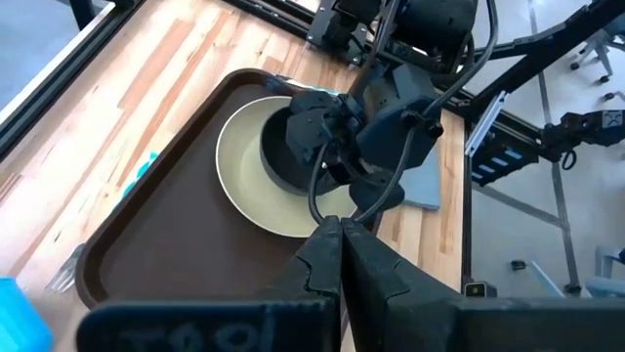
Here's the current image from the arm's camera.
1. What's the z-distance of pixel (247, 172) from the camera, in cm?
51.0 cm.
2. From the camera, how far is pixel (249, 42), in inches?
25.0 in.
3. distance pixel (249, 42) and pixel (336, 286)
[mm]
659 mm.
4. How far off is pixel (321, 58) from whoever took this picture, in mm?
687 mm.
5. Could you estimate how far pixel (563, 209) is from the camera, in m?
2.110 m.
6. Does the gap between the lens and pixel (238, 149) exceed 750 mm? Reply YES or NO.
NO.
